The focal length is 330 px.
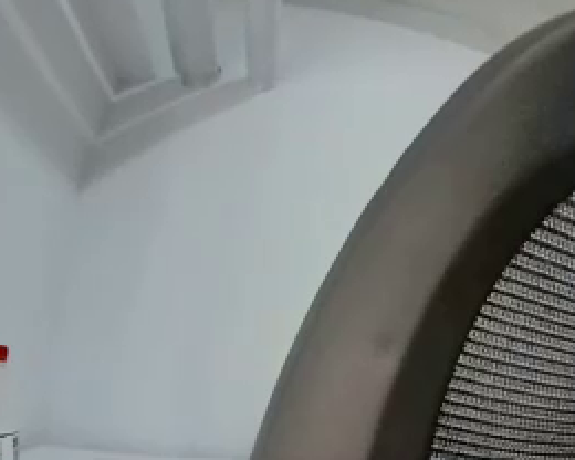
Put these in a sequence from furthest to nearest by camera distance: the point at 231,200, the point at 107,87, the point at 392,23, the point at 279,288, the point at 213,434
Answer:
the point at 392,23 > the point at 107,87 > the point at 231,200 > the point at 279,288 > the point at 213,434

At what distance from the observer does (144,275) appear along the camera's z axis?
85.1 cm

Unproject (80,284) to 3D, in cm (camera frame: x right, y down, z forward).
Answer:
(-54.6, 12.0, 83.9)

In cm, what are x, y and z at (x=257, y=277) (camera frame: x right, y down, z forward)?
(-7.7, 11.8, 85.1)

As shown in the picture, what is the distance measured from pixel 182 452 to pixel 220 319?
327 millimetres

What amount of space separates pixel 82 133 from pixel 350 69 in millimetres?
892

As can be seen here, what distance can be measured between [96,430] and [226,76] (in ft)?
3.626

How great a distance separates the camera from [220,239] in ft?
2.931

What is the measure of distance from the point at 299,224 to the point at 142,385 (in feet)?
1.862

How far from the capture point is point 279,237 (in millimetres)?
899

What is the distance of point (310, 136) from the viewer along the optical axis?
3.430 feet

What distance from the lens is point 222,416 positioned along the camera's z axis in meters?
0.703

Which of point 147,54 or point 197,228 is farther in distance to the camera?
point 147,54

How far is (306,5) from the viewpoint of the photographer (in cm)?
138.4

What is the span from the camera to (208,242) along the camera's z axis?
35.07 inches

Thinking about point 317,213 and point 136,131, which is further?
point 136,131

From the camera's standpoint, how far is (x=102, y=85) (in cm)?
105.0

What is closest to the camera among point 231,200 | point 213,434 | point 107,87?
point 213,434

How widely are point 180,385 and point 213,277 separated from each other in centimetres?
27.6

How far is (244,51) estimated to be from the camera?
3.598ft

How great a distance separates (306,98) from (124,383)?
0.982 m

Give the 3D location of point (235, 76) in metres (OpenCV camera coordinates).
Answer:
(-0.185, -0.522, 1.148)

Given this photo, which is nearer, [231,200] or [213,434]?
[213,434]
